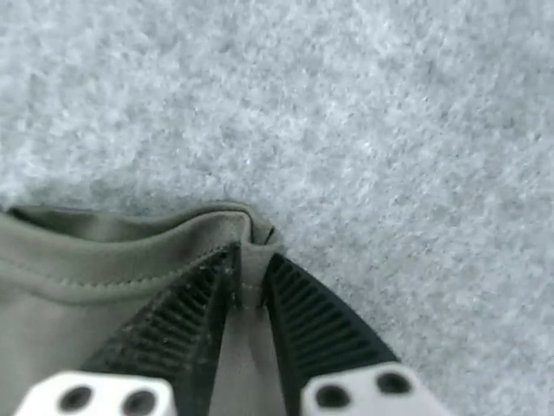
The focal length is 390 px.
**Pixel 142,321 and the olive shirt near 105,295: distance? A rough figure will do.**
~3cm

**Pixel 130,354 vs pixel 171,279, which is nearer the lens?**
pixel 130,354

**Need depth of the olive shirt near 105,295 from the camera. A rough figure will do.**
~11cm

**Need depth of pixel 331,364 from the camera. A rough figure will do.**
~8cm

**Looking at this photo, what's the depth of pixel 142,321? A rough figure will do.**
~9cm

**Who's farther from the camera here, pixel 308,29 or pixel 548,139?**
pixel 548,139

